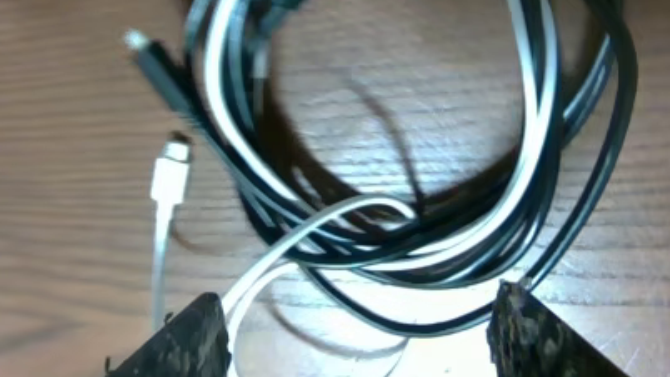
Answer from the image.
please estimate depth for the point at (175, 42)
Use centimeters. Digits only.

18.4

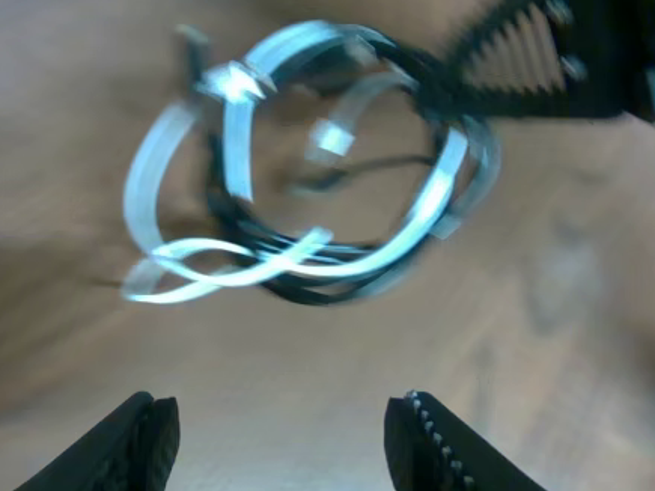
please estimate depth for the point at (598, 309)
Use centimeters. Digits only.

40.7

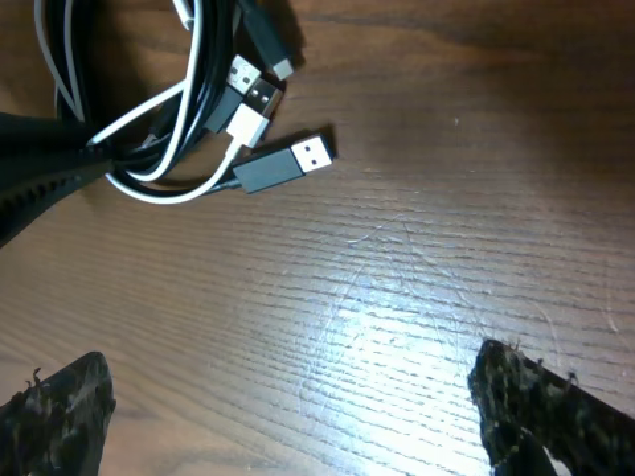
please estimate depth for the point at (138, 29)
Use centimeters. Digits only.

19.3

